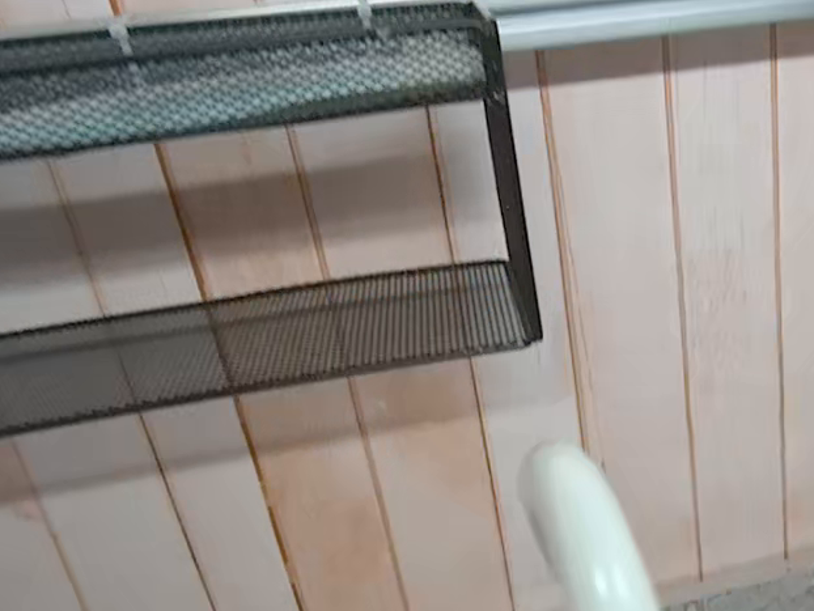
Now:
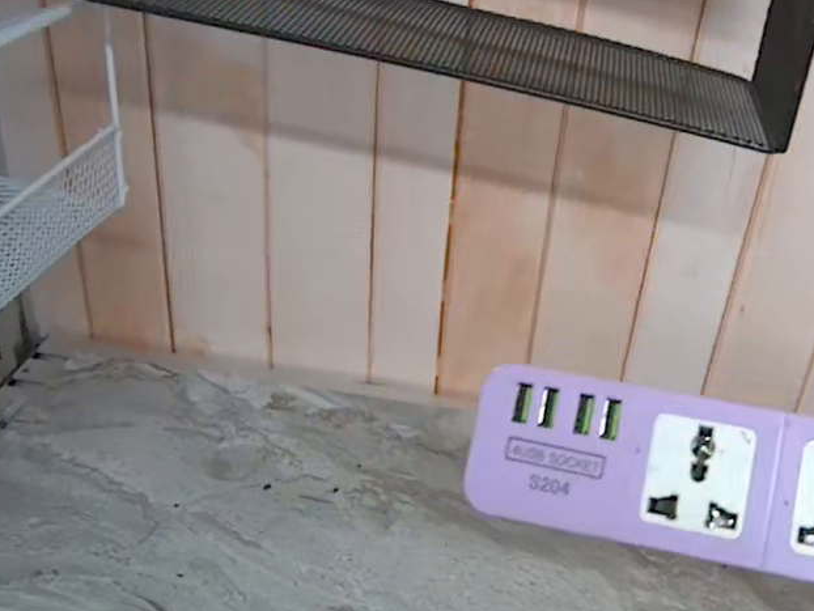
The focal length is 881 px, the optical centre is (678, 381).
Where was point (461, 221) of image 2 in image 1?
[279, 498]
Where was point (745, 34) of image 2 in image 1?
[489, 213]
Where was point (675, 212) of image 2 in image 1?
[496, 401]
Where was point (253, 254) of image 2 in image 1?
out of view
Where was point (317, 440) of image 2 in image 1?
out of view
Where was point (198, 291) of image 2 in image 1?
out of view
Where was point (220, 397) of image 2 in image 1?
out of view
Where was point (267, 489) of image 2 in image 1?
out of view
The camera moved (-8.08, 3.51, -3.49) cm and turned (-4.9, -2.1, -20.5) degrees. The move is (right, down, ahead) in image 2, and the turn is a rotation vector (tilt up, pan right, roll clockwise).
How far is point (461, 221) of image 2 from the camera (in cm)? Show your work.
In image 1: (279, 498)
Lens distortion: small, but non-square pixels can throw off triangulation
Depth ≈ 57.7 cm
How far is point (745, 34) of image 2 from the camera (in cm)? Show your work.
In image 1: (489, 213)
Lens distortion: small, but non-square pixels can throw off triangulation
Depth ≈ 53.4 cm
